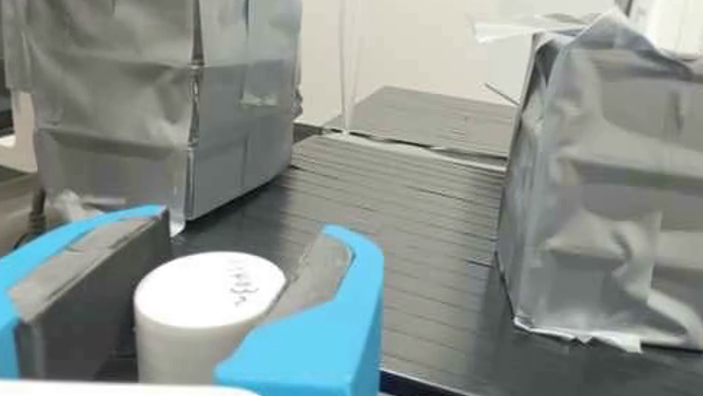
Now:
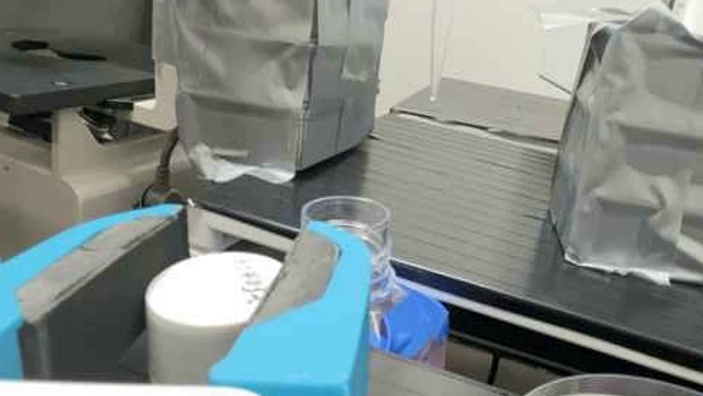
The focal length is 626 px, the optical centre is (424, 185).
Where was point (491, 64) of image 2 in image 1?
[440, 67]
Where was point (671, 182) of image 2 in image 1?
[638, 228]
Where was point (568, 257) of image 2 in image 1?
[518, 322]
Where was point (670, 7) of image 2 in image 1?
[627, 14]
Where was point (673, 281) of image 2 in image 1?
[644, 345]
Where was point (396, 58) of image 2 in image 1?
[340, 63]
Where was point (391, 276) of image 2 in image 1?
hidden
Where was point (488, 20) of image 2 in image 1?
[435, 22]
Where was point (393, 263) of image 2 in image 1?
hidden
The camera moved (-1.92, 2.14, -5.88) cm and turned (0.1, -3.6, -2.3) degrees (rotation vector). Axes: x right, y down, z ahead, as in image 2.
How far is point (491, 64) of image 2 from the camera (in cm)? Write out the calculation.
Same point in image 1: (440, 67)
Lens distortion: small
With the camera's turn undone = (440, 67) rotated by (-0.1, 3.6, 2.3) degrees = (484, 69)
Shift in x = 484 − 491 = -7 px, too small to triangulate
Depth by eye ≈ 118.3 cm
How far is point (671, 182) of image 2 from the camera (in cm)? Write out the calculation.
Same point in image 1: (638, 228)
Lens distortion: small
With the camera's turn undone = (638, 228) rotated by (-0.1, 3.6, 2.3) degrees = (681, 240)
Shift in y = 240 − 182 = 58 px
Pixels from centre = 240 − 185 = 55 px
Depth = (focal length × move down − pixels from centre × move ahead) ÷ shift = (626 × 2.14 − 55 × (-5.88)) ÷ 58 = (1339.64 − (-323.4)) ÷ 58 = 1663.04 ÷ 58 = 28.7 cm
